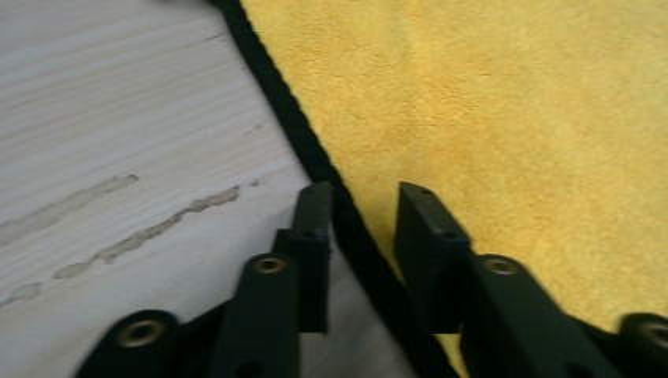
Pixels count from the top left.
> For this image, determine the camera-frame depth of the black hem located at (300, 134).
0.13 m.
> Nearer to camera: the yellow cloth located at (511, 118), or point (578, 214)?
Point (578, 214).
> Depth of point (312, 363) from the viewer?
0.10 m.
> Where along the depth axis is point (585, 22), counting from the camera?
0.17 m.
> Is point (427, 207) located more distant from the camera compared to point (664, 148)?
No.
